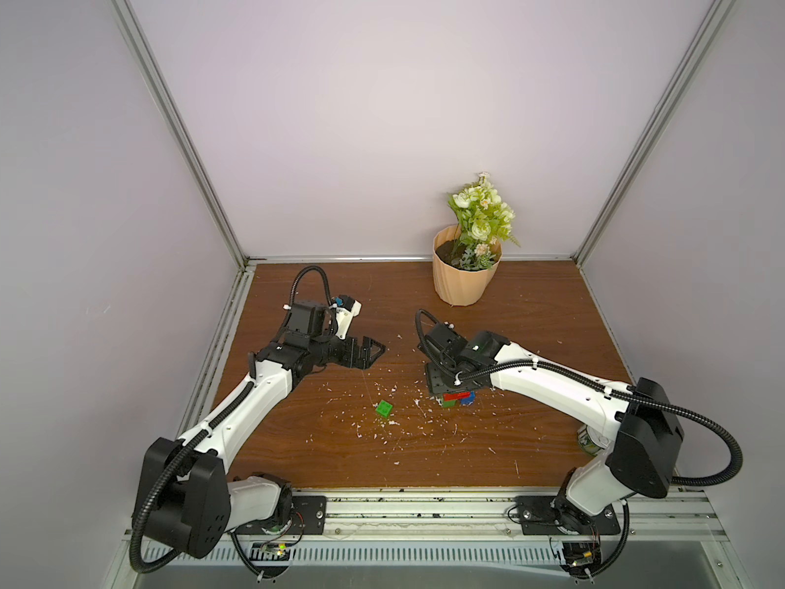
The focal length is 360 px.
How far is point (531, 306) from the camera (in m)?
1.116
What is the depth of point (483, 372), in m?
0.537
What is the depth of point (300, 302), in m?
0.689
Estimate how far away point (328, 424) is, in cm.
87.5
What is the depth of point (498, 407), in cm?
90.1
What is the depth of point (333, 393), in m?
0.933
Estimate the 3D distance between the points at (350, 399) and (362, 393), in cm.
3.4
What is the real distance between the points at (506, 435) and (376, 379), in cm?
35.0
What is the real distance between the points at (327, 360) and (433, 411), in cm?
33.9
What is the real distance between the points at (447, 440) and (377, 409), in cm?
18.3
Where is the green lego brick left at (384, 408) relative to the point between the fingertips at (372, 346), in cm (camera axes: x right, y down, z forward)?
2.8, 16.3, 5.8
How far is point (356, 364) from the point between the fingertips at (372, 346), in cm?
10.0
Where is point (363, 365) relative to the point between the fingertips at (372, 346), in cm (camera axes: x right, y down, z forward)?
-1.3, 2.2, -10.1
